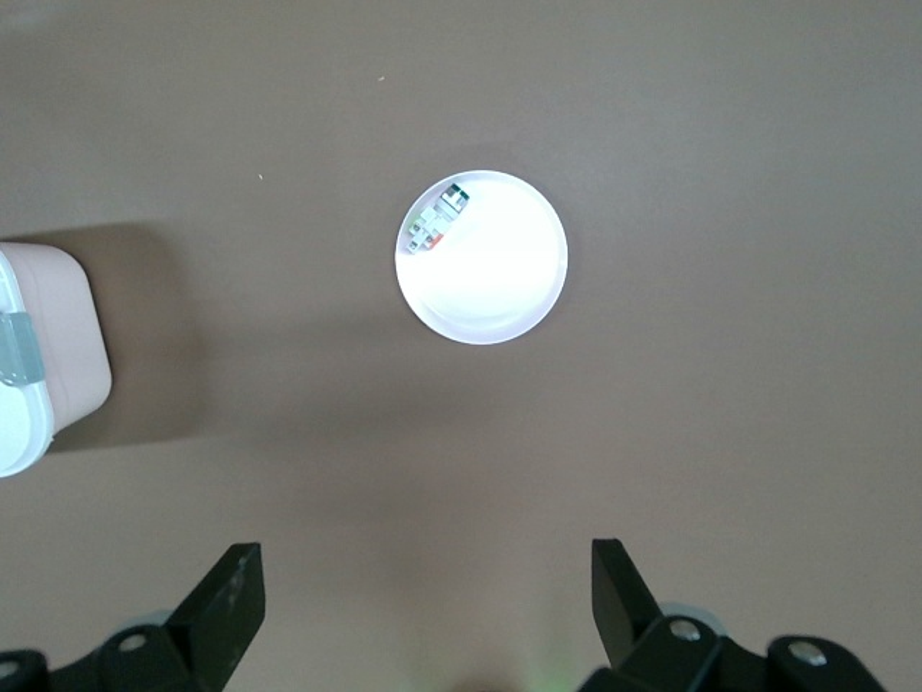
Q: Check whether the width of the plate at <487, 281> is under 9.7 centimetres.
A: no
